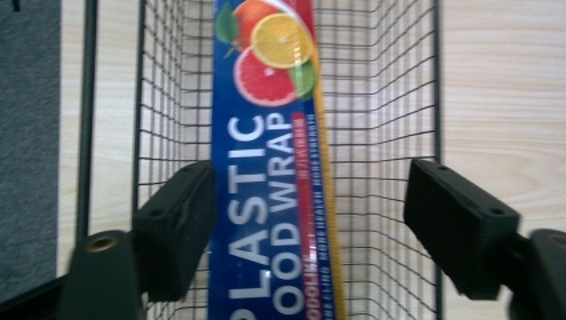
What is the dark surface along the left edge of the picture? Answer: It looks like a dark grey, carpet-like surface.
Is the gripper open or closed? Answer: The gripper is open, with a wide gap between its fingers.
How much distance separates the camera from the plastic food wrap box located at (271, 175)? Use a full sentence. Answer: The z-distance from the camera to the plastic food wrap box located at (271, 175) is 11.5 cm.
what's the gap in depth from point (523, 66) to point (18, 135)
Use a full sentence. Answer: The camera's distance to point (18, 135) is greater than its distance to point (523, 66) by 54.6 cm.
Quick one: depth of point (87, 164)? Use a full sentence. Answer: Looking through the camera, point (87, 164) is about 9.0 cm away.
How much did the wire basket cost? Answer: Can't tell from the photo.
